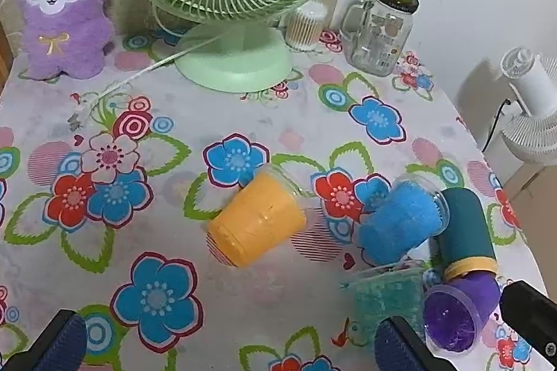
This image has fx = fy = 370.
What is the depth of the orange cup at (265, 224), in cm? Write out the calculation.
Real size ≈ 6.0 cm
Edge pixels: (234, 196), (283, 240)
Apparent size = √((283 − 234)² + (240 − 196)²) = 66 px
Distance = focal length × real size / apparent size = 370 × 6.0 / 66 = 33.6 cm
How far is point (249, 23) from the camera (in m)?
0.381
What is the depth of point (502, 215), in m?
0.420
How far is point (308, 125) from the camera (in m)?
0.466
